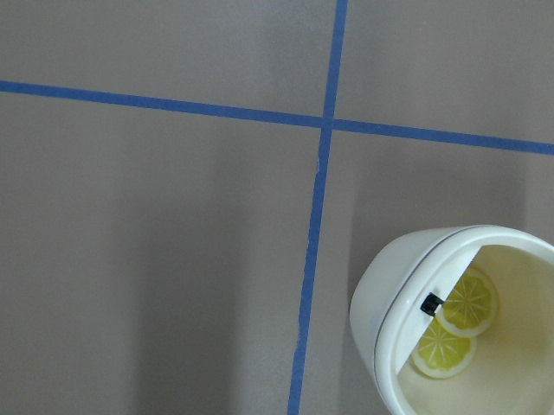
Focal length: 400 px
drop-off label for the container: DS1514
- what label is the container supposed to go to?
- it should go to DS1514.
- Which of pixel 425,291 and pixel 289,223 is at the greater distance from the camera? Format: JSON
- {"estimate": "pixel 289,223"}
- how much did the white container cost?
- can't tell from a photo.
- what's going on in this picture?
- a pale, round container with what look like lemon slices inside sits on a grey surface marked with crossing blue lines.
- I'd like the distance from the camera to pixel 270,383. (Unit: cm) Format: JSON
- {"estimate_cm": 35.8}
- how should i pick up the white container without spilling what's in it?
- grip it by the rim or sides and keep it level as you lift.
